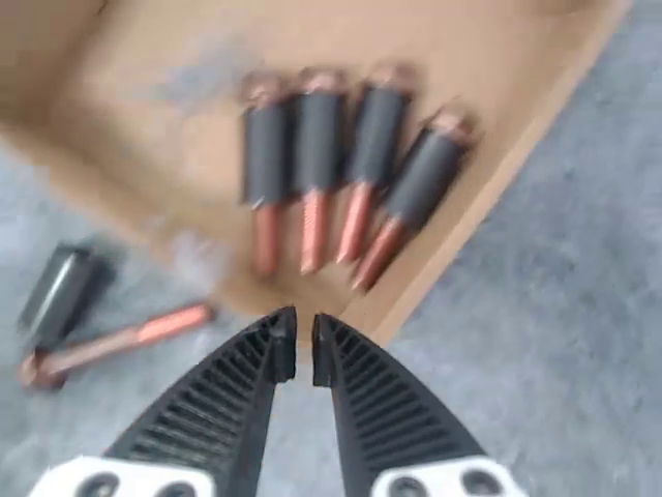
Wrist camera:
Query: Camera-to-box at pixel (485, 196) range?
Result: Roughly 15.1 centimetres
Query: The spot at (421, 182) — depth?
Result: Roughly 17.6 centimetres
Query: In this picture, how far from the camera is the spot at (51, 230)?
Result: Roughly 18.4 centimetres
Query: From where this photo was taken, how far away is the spot at (522, 282)?
Result: Roughly 18.9 centimetres
Query: Find the depth of the spot at (118, 244).
Result: Roughly 18.5 centimetres
Query: Can you tell how far the spot at (53, 62) is from the camera?
Result: Roughly 17.4 centimetres
